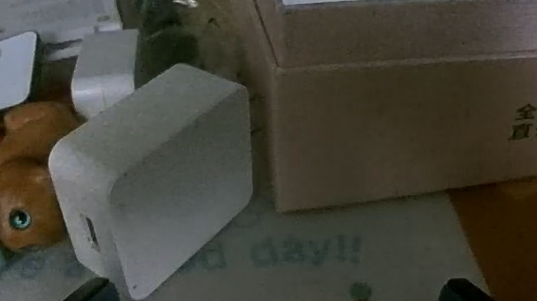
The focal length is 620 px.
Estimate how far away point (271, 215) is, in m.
0.19
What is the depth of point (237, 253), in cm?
17.8
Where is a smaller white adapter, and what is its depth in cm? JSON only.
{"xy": [105, 75], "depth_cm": 19.6}
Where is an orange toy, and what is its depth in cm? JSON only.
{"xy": [18, 178], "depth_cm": 16.5}
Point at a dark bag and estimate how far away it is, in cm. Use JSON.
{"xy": [183, 21], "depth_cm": 25.6}
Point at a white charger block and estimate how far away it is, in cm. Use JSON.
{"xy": [158, 186], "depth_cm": 15.1}
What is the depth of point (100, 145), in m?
0.14
